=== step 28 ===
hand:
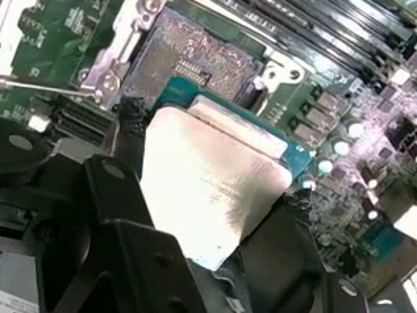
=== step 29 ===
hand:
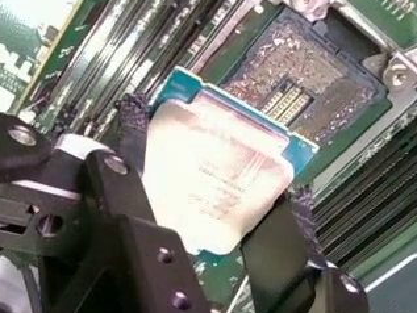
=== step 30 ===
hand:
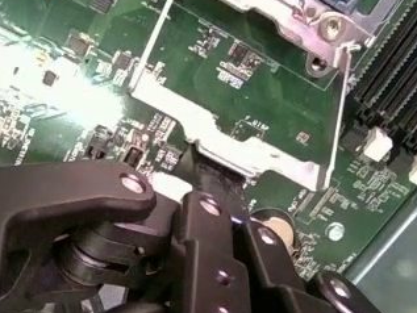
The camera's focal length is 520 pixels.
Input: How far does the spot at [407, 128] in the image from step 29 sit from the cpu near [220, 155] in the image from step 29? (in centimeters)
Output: roughly 10.4 cm
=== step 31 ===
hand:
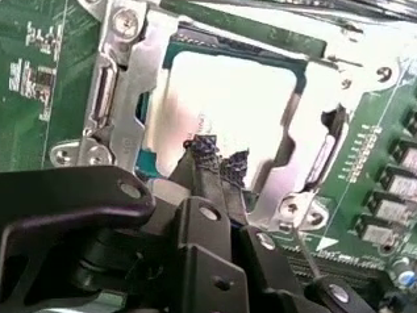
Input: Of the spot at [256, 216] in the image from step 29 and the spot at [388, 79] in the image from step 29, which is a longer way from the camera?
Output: the spot at [388, 79] in the image from step 29
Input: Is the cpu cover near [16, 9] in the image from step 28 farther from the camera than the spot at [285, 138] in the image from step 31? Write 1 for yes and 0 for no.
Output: 1
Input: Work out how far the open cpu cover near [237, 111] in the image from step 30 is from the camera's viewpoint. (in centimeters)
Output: roughly 19.6 cm
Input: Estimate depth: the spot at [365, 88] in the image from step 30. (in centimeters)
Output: roughly 19.1 cm
